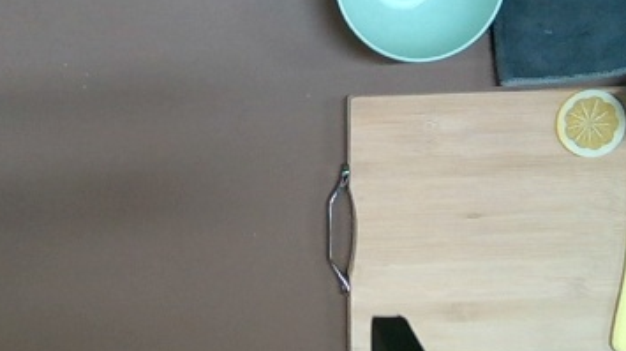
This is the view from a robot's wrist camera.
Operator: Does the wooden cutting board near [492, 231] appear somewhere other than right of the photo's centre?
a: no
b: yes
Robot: a
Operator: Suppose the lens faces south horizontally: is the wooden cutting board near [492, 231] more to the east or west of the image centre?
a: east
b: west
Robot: b
